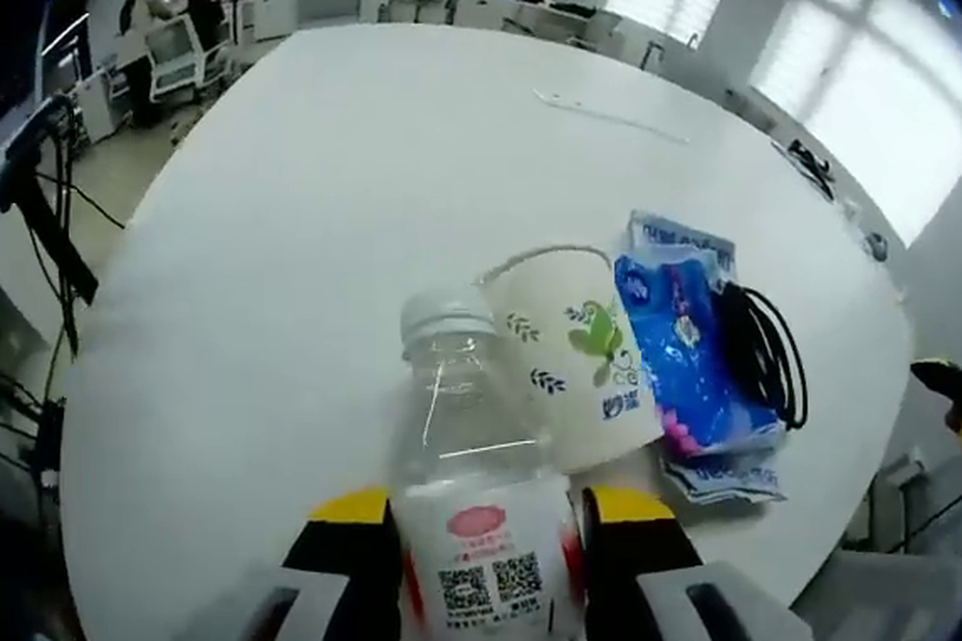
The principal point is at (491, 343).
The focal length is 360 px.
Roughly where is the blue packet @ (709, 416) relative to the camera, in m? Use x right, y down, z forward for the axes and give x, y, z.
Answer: (0.117, 0.044, 0.163)
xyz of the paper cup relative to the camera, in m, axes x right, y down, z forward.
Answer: (0.022, -0.014, 0.128)
